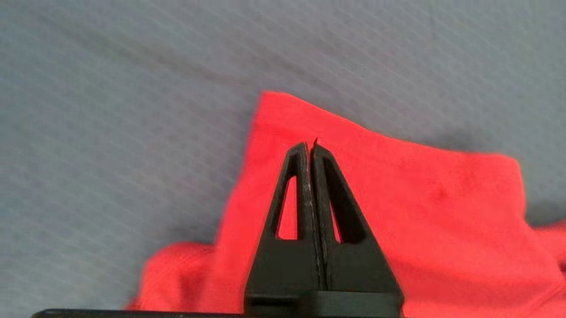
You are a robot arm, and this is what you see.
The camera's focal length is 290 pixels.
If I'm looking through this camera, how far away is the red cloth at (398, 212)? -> approximately 16.5 cm
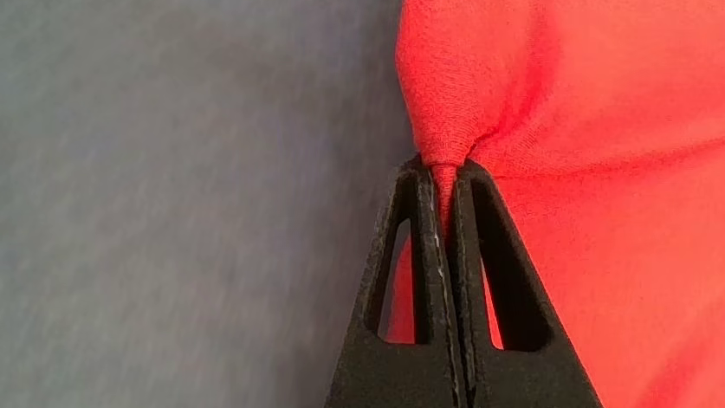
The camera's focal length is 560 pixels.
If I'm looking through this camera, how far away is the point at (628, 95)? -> approximately 16.7 cm
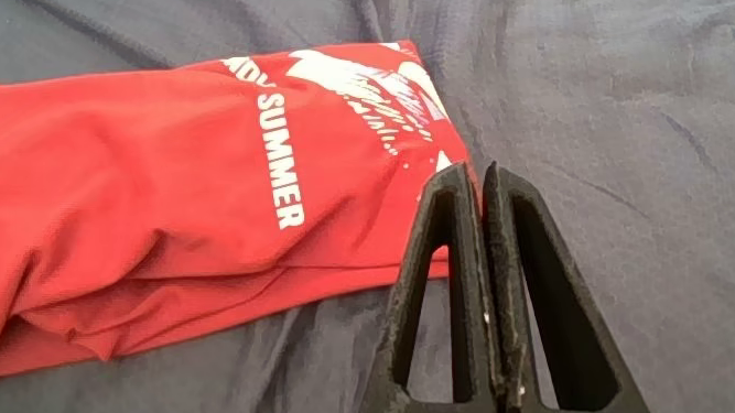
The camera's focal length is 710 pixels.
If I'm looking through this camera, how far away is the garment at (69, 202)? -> approximately 29.7 cm
